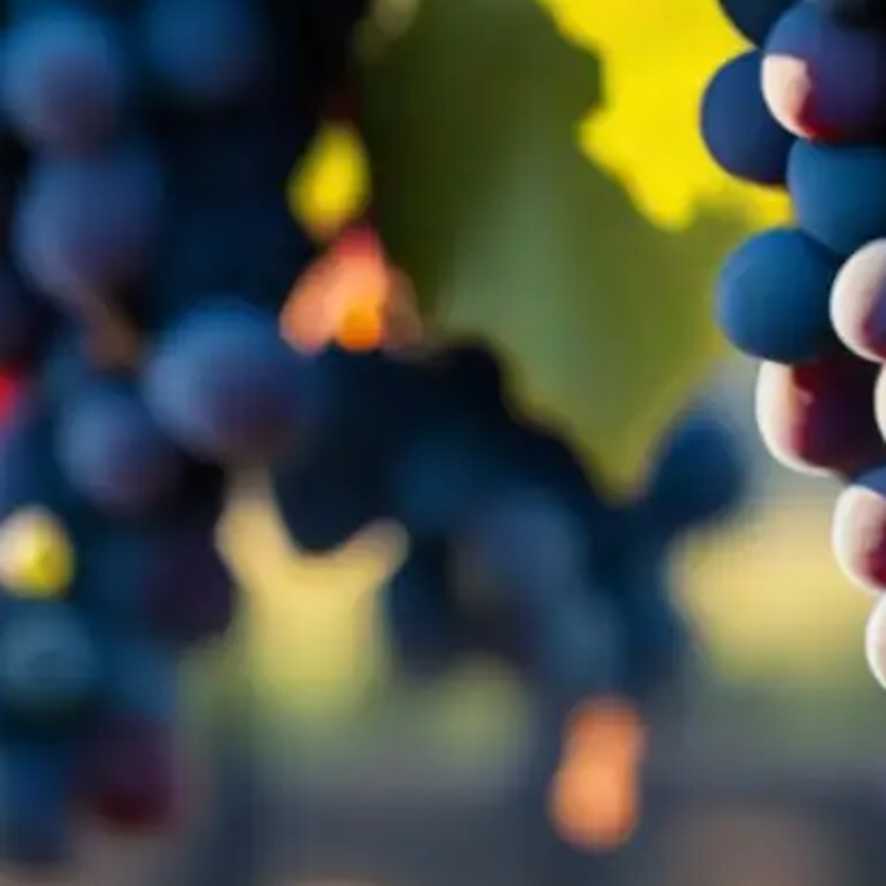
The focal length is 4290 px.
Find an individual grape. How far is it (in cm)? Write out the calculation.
Position in the image: (230, 388)
Endpoints: (156, 349), (312, 426)
Apparent size = √((312 − 156)² + (426 − 349)²) = 174 px
Physical size ≈ 2.1 cm
Depth = focal length × physical size ÷ apparent size = 4290 × 2.1 ÷ 174 = 51.8 cm
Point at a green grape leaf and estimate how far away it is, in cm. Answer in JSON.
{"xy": [534, 223], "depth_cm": 56.5}
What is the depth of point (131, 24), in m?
0.528
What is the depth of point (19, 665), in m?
0.544
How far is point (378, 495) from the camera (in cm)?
61.7
